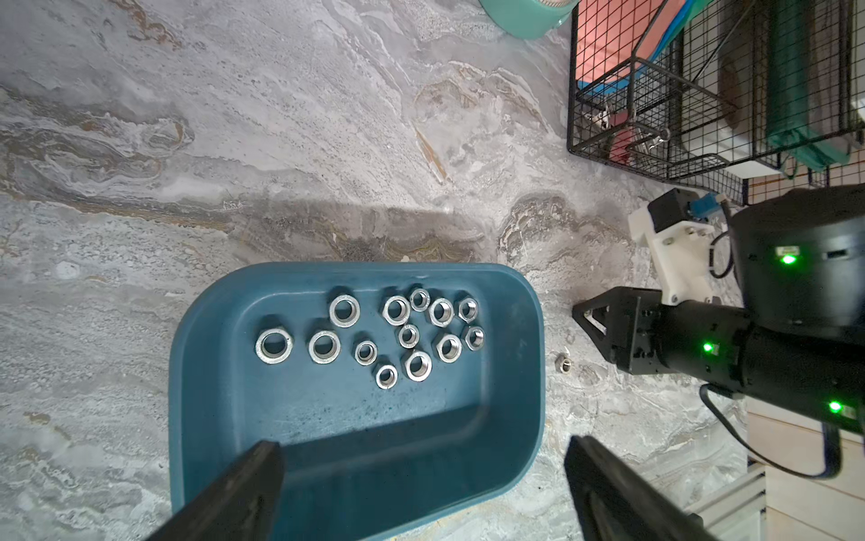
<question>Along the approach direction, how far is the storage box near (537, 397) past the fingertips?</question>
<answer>11.7 cm.</answer>
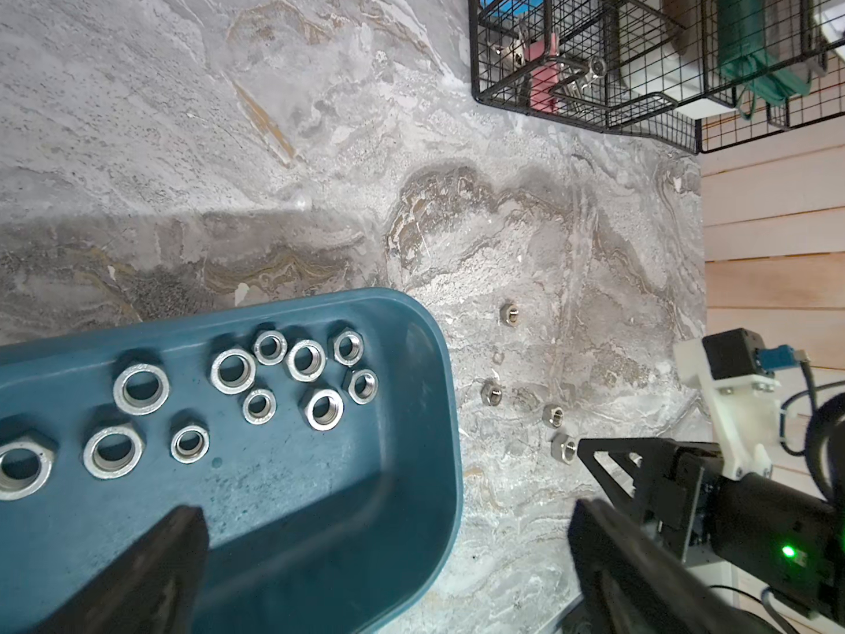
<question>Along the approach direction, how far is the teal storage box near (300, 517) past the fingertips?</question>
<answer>9.5 cm.</answer>
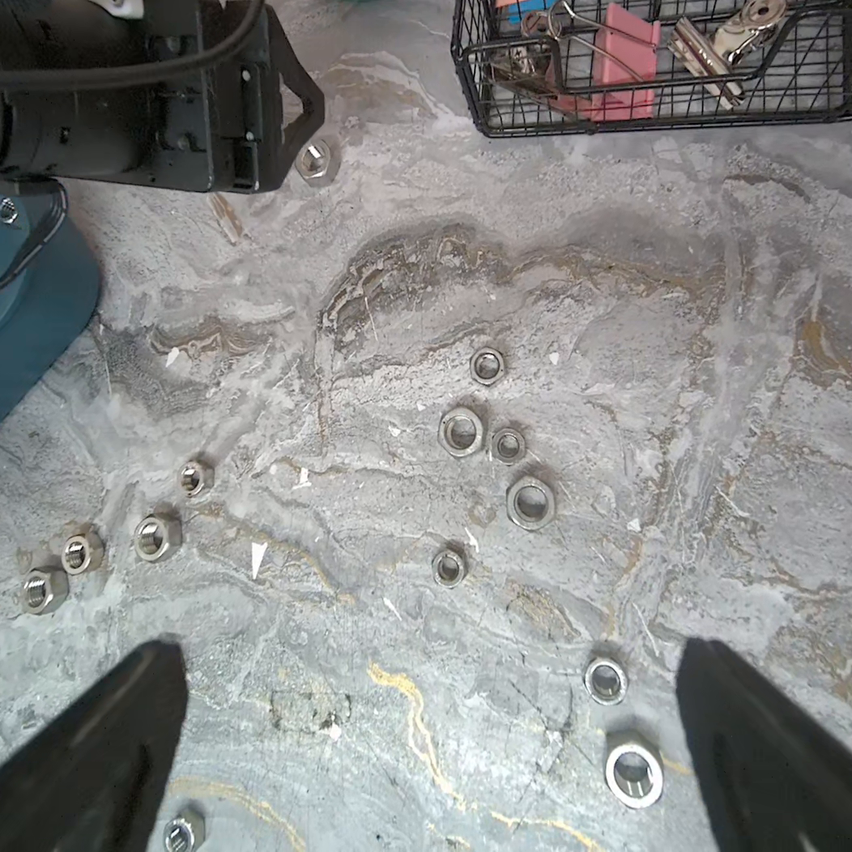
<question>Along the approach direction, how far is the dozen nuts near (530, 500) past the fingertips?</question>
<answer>16.0 cm.</answer>
